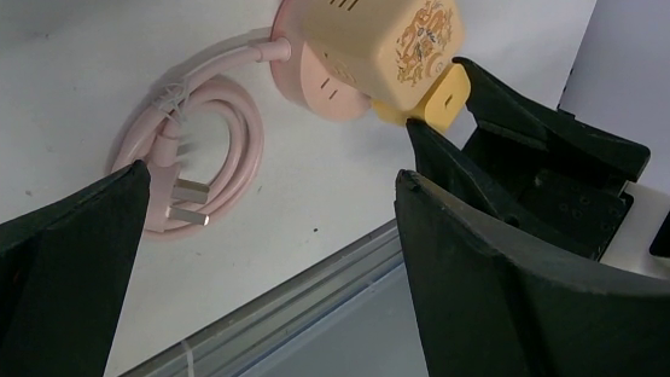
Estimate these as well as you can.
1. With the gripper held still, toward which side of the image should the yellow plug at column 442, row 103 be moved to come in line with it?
left
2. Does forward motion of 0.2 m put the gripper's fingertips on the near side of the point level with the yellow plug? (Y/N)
N
